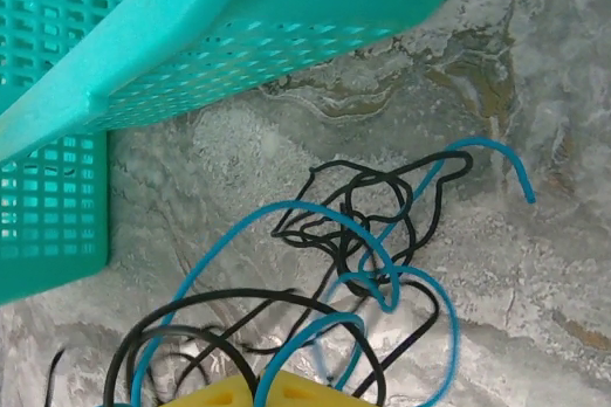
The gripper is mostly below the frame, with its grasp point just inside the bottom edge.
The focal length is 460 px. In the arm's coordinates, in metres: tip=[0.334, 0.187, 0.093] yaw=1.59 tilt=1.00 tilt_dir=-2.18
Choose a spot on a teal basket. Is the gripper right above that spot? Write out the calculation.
Teal basket: at (219, 48)
Going straight down, the gripper lands at: (453, 344)
Error right in the picture ≈ -0.020 m
Error up in the picture ≈ 0.082 m
Picture right, in the arm's axes = (cos(yaw), sin(yaw)) = (cos(1.59), sin(1.59)) = (-0.019, 1.000)
Picture up, in the arm's axes = (-sin(yaw), cos(yaw)) = (-1.000, -0.019)
Move = error right * picture right + error up * picture up = -0.020 * (-0.019, 1.000) + 0.082 * (-1.000, -0.019) = (-0.082, -0.022) m
Target = tip + move = (0.334, 0.187) + (-0.082, -0.022) = (0.252, 0.165) m
Length of the move = sqrt((-0.082)^2 + (-0.022)^2) = 0.085 m
Lined up (within 0.02 m)? 0.085 >= 0.02, so no
